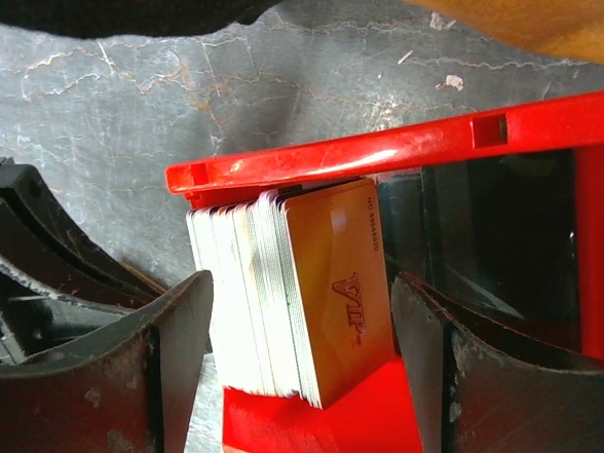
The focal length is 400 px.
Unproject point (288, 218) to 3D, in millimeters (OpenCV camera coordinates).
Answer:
(-5, -3, 148)

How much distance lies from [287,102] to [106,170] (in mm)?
156

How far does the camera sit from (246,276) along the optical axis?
0.166 m

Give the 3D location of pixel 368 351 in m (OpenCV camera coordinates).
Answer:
(0.028, 0.054, 0.171)

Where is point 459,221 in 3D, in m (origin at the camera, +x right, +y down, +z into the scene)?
(0.067, -0.002, 0.169)

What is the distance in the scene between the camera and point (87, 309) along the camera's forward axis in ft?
0.571

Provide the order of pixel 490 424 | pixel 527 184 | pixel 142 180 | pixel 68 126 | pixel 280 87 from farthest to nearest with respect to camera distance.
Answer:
pixel 68 126
pixel 142 180
pixel 280 87
pixel 527 184
pixel 490 424

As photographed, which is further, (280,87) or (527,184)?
(280,87)

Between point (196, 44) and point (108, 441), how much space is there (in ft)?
0.675

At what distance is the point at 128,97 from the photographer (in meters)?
0.257

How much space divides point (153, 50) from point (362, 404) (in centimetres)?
22.2

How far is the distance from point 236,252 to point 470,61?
0.395 ft

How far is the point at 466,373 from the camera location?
0.267 ft

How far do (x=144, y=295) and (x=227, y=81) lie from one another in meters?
0.119

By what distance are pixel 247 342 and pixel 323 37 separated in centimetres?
14.2

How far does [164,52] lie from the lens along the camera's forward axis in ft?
0.769

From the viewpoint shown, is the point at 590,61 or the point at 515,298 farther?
the point at 515,298

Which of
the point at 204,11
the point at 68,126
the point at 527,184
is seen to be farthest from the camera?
the point at 68,126

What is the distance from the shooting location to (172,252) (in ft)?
0.878

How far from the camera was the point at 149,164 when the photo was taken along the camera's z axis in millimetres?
261

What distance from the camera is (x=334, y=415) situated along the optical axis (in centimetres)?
15.7

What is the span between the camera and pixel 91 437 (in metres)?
0.066

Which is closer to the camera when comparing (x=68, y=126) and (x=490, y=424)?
(x=490, y=424)
